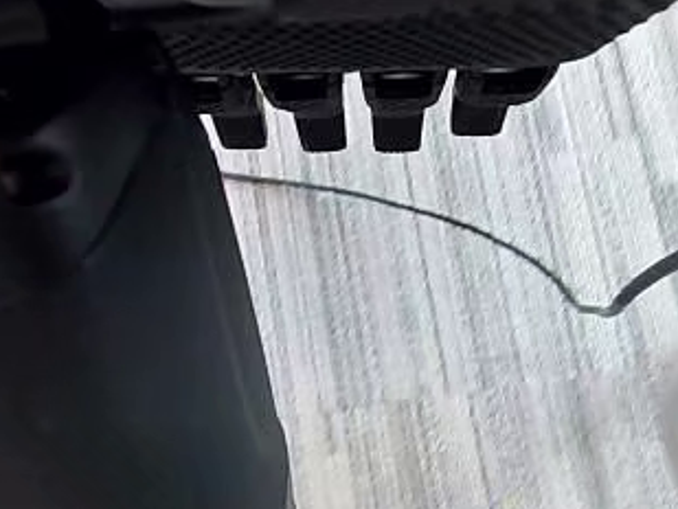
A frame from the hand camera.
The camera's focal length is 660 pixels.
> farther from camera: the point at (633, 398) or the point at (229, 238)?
The point at (633, 398)
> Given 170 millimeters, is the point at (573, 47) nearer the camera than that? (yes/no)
Yes
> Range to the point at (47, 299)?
Approximately 48 millimeters
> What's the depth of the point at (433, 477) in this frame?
Approximately 632 millimeters
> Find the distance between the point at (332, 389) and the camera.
Approximately 668 millimeters
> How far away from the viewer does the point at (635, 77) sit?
Approximately 661 millimeters
